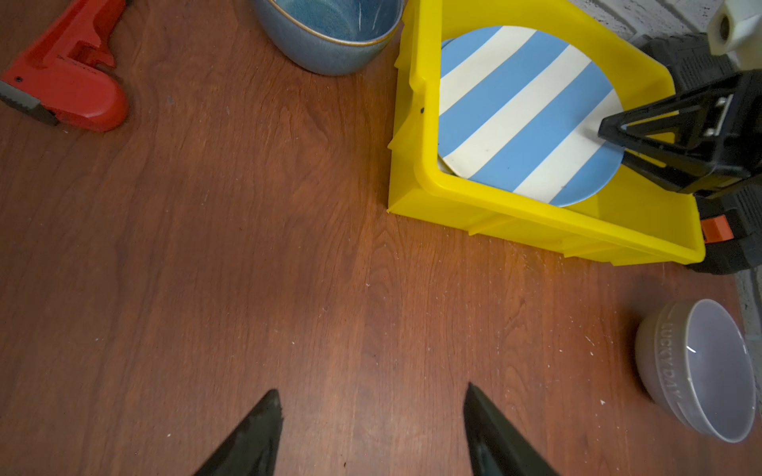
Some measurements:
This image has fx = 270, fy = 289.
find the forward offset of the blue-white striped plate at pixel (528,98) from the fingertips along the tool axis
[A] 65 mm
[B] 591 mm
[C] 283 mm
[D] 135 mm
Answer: C
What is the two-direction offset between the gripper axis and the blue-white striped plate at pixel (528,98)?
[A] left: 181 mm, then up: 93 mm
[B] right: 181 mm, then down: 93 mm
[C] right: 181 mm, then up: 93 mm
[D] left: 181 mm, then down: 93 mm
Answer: C
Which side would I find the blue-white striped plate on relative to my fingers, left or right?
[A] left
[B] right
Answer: B
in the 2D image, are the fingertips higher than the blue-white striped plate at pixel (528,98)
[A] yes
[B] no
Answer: B
